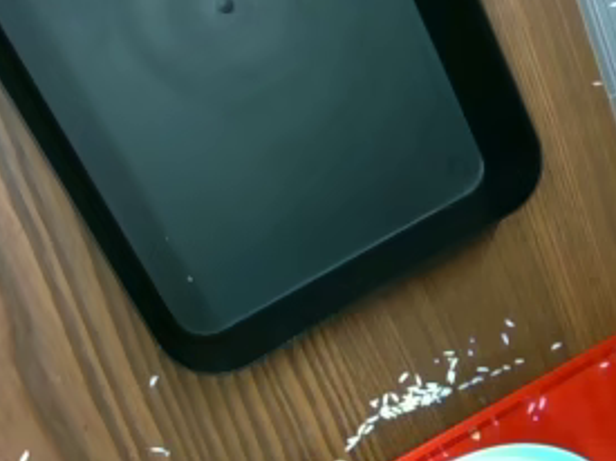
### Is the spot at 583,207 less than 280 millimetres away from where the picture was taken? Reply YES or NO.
NO.

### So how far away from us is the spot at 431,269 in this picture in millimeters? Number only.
359

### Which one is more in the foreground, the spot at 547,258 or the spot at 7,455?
spot at 7,455

